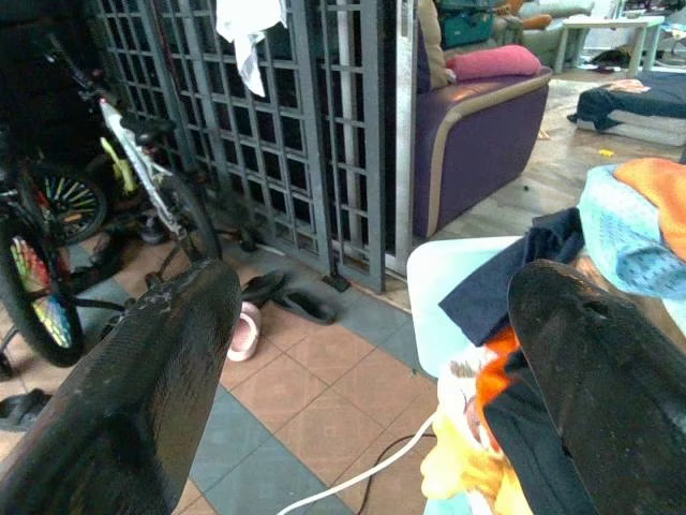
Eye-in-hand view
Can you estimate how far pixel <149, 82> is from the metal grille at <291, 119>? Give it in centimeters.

Approximately 67.3 centimeters

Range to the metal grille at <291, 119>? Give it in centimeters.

Approximately 120.5 centimeters

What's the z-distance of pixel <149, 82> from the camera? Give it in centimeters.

Approximately 152.7 centimeters

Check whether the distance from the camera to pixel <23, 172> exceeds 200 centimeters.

Nope

